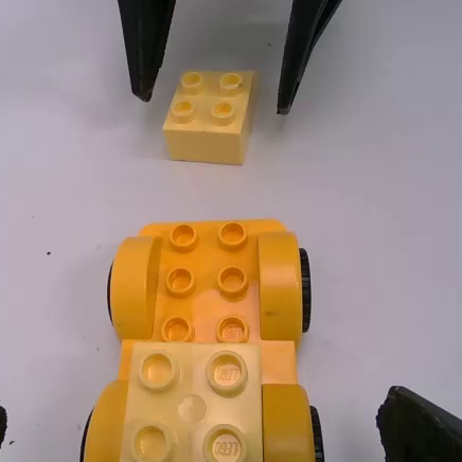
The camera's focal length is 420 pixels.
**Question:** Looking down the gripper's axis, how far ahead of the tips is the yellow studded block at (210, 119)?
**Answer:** 0.102m along the approach axis.

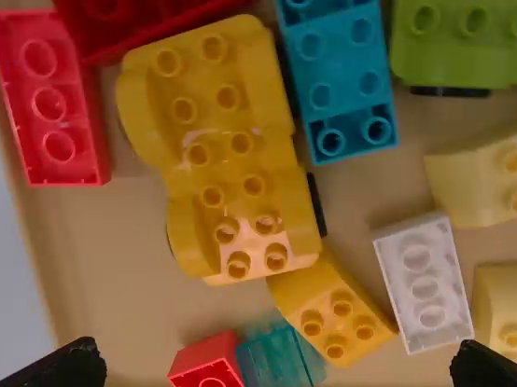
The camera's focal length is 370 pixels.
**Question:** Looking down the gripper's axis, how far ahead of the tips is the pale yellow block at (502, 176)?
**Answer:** 0.059m along the approach axis.

